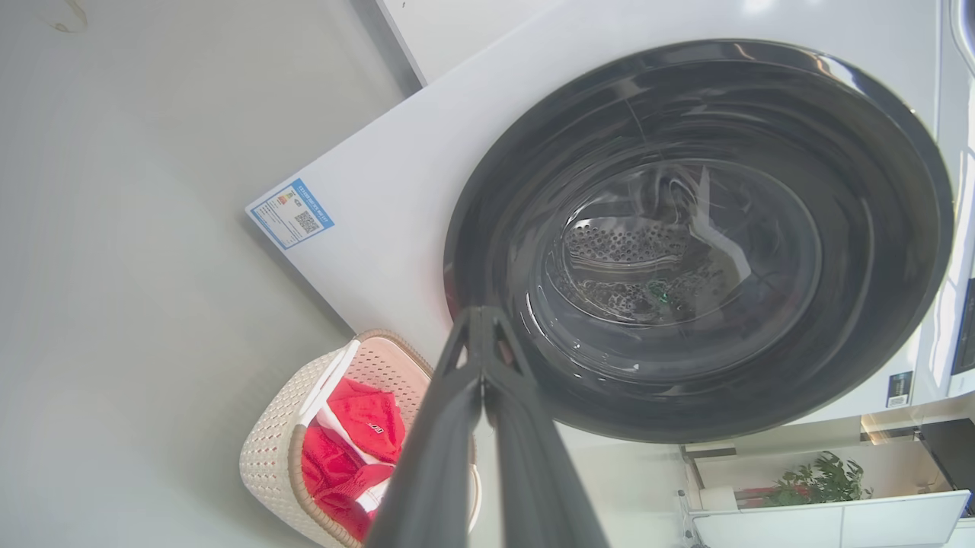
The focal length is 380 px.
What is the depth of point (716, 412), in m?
0.440
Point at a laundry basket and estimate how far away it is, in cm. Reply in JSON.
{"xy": [387, 366], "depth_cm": 51.6}
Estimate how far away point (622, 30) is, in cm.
29.7
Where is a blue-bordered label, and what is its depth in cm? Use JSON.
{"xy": [289, 214], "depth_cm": 47.4}
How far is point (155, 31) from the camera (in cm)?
49.7
